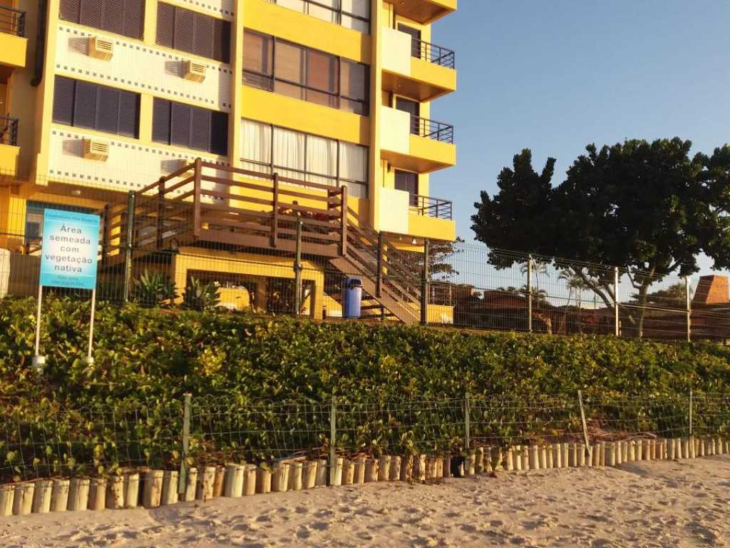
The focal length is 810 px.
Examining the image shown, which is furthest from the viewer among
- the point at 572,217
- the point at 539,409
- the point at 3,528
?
the point at 572,217

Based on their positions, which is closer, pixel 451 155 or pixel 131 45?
pixel 131 45

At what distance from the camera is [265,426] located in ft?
35.3

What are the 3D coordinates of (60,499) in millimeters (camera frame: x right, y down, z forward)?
(-3155, 2334, 8438)

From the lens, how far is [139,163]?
2123 cm

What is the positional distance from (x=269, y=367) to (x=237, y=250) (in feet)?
22.1

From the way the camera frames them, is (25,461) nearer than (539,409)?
Yes

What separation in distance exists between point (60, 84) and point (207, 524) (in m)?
15.2

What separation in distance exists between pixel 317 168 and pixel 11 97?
8.70m

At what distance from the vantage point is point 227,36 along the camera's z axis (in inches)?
920

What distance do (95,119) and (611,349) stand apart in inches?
545

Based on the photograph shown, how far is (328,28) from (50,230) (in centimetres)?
1582

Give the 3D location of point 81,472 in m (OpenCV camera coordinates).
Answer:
(-3.13, 2.18, 8.98)

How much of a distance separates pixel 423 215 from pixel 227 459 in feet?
60.9

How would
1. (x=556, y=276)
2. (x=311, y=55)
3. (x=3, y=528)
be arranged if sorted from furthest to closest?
(x=311, y=55)
(x=556, y=276)
(x=3, y=528)

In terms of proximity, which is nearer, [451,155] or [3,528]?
[3,528]

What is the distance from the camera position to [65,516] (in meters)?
8.28

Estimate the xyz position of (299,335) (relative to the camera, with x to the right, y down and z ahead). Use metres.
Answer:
(-1.12, 1.05, 13.81)

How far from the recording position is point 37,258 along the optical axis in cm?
1588

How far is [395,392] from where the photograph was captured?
13.0 m

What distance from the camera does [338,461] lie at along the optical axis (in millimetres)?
10477

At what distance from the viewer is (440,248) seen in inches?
903

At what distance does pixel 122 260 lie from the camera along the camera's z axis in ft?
54.0
